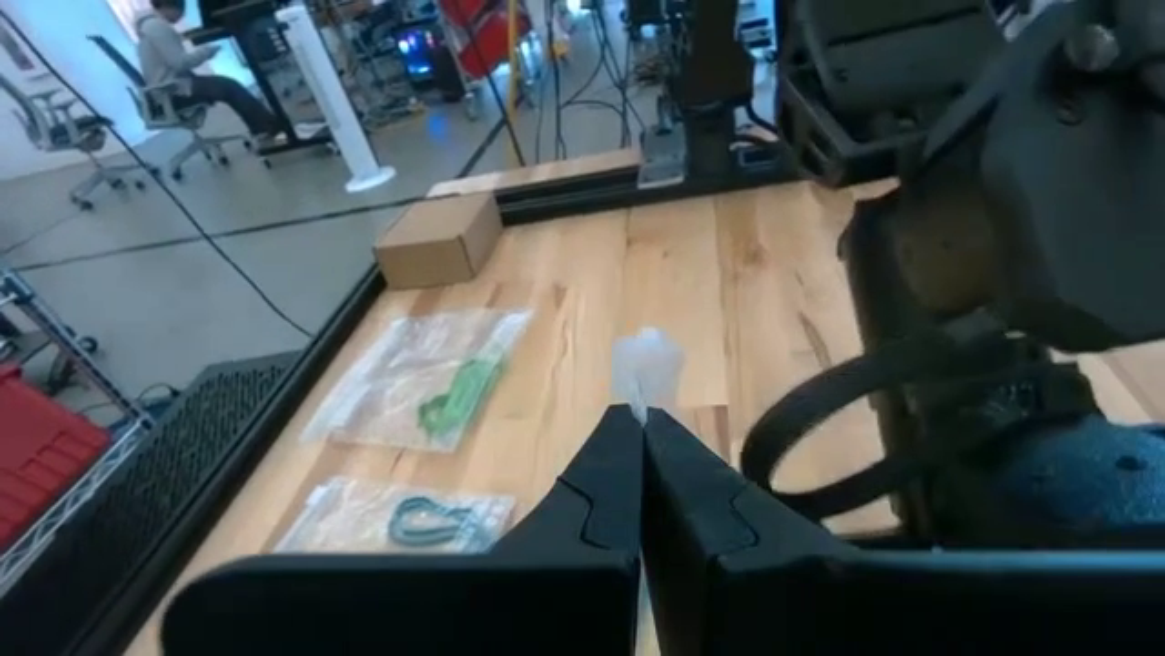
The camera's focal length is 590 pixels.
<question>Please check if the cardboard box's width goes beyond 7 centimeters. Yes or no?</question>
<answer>yes</answer>
